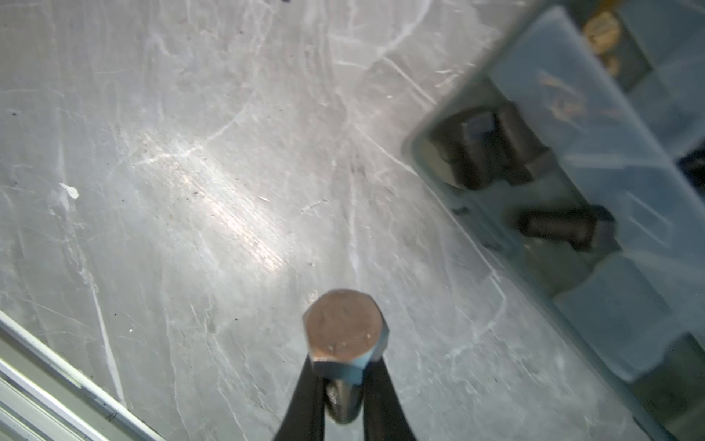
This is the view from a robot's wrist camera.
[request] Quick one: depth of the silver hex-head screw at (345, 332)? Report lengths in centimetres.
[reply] Approx. 7.5 cm.
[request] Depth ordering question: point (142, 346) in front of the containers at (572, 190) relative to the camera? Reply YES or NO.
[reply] NO.
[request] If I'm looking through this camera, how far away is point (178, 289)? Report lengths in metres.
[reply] Approx. 0.184 m.
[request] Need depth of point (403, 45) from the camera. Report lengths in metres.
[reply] Approx. 0.142 m.
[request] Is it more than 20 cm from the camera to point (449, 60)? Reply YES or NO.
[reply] NO.
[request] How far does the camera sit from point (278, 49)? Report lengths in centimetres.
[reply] Approx. 14.6 cm.
